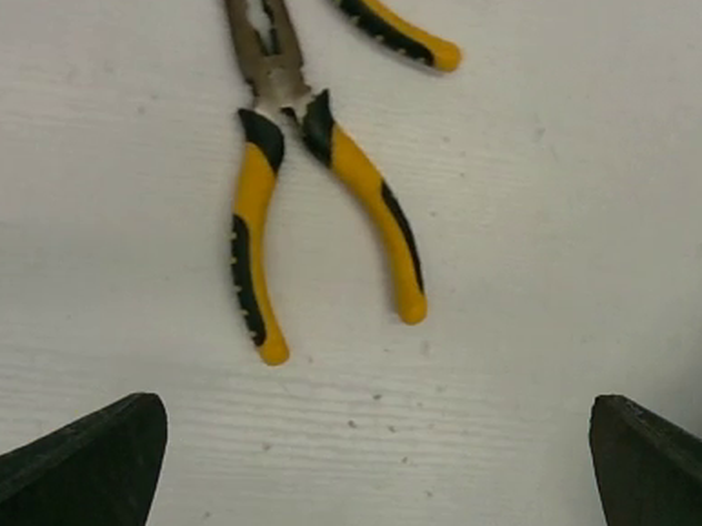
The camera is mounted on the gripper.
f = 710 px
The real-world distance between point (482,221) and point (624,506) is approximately 7.5 inches.
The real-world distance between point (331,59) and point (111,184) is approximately 3.8 inches.
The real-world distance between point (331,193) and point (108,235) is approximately 3.4 inches.
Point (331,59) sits 11.2 inches from the camera.
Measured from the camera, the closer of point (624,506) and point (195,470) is point (624,506).
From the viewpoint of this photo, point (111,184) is 10.6 inches away.
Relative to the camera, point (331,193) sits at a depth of 11.3 inches.
